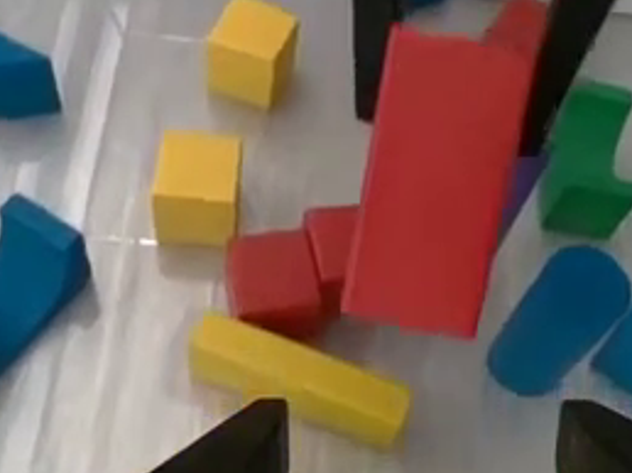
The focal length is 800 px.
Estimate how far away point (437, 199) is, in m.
0.162
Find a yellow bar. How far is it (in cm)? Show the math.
Pixel: (253, 361)
Edge pixels: (192, 340), (405, 420)
Size in the image = √((405 - 192)² + (420 - 340)²) = 228 px
Real size ≈ 7.5 cm
Distance = focal length · real size / size in the image = 800 · 7.5 / 228 = 26.3 cm
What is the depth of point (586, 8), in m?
0.157
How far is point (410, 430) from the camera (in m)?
0.286
